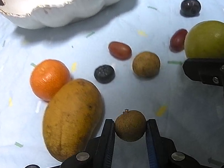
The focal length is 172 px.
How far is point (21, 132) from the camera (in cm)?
15.5
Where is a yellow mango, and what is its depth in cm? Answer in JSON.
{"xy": [72, 117], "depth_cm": 12.6}
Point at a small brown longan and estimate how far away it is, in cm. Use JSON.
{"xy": [130, 126], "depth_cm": 10.8}
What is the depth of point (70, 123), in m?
0.125
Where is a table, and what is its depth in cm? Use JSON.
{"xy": [69, 42], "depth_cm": 22.5}
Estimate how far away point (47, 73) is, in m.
0.155
